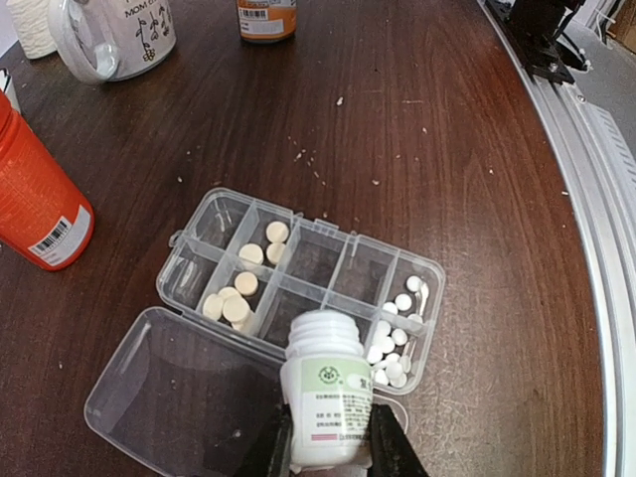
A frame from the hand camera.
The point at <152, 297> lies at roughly 15.6 cm from the camera.
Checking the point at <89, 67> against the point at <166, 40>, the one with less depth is the point at <89, 67>.
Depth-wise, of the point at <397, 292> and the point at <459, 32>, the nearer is the point at <397, 292>.
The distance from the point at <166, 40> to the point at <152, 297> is 22.5 cm.
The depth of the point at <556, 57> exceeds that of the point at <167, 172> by 9.3 cm.
